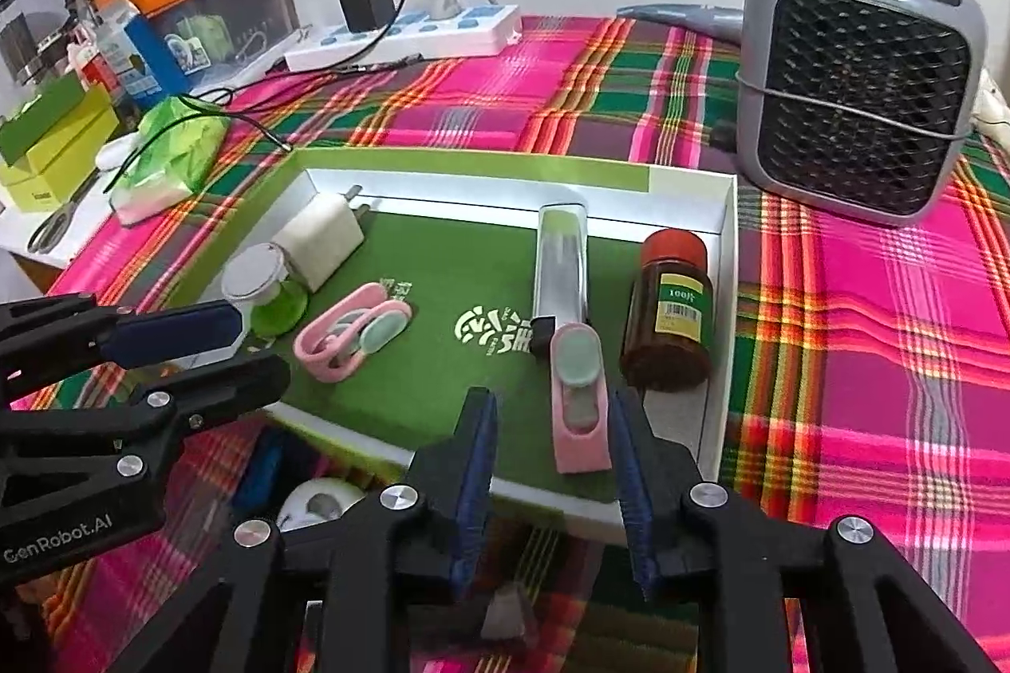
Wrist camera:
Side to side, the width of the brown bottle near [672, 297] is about 2.8 cm.
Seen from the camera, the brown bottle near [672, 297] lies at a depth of 15.9 cm.
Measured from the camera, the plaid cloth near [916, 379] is 15.5 cm away.
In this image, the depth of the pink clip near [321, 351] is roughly 18.4 cm.
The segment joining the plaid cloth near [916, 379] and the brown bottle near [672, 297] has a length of 11.4 cm.
